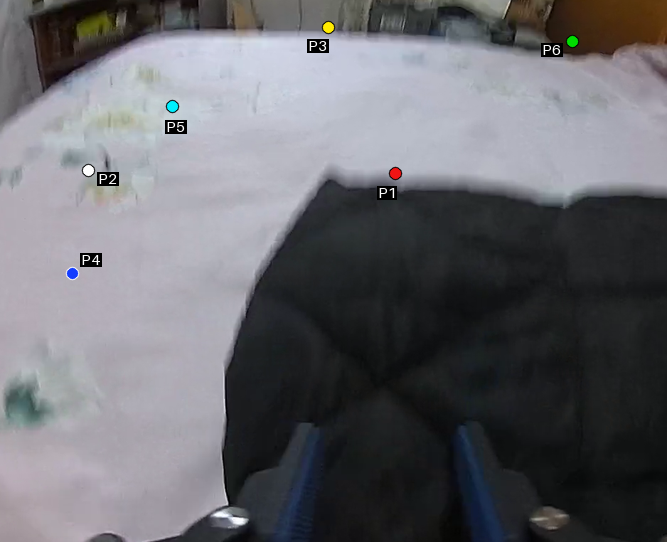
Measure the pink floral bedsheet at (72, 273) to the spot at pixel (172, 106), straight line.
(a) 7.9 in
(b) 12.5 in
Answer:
b
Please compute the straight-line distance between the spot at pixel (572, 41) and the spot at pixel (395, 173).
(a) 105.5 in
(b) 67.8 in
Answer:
b
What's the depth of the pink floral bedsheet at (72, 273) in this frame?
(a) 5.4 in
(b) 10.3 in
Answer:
b
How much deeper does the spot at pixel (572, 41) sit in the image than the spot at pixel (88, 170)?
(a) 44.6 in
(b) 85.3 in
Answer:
a
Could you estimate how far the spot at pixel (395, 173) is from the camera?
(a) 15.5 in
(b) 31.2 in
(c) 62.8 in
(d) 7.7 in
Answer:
a
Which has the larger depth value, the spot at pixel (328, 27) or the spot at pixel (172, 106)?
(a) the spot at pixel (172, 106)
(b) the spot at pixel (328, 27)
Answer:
b
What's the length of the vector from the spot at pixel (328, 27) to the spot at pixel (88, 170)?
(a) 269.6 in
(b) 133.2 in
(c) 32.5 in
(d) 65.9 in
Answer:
d
